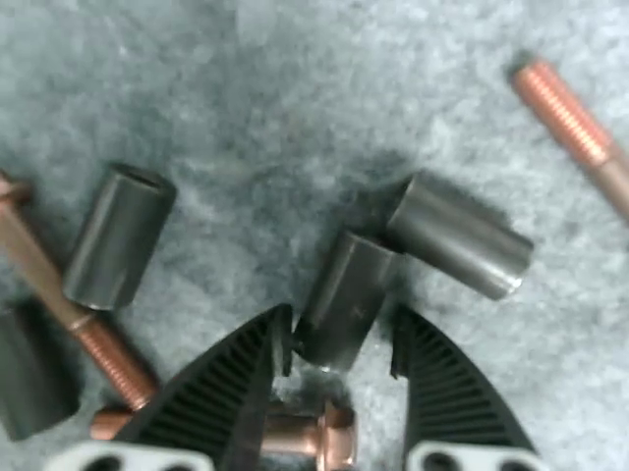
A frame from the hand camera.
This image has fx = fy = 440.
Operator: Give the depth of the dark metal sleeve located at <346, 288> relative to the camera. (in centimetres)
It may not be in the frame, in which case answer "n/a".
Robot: 10.5 centimeters
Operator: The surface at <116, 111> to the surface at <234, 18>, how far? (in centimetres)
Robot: 3.8 centimeters
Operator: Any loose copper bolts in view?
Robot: Yes
